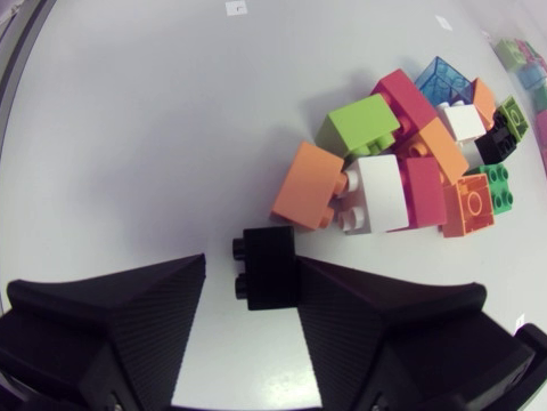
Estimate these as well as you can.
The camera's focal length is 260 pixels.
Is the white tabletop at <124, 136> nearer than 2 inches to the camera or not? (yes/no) No.
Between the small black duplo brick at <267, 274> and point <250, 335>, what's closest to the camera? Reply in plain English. The closer one is the small black duplo brick at <267, 274>.
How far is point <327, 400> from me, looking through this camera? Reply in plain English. About 3.0 inches.
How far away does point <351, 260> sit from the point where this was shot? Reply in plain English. Looks like 5.0 inches.
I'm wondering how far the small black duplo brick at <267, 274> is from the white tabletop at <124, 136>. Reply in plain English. Roughly 4.5 inches in a straight line.
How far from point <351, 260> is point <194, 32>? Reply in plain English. The distance is about 6.9 inches.
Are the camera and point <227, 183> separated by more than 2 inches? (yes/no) Yes.
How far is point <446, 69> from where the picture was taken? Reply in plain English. Depth: 4.6 inches.
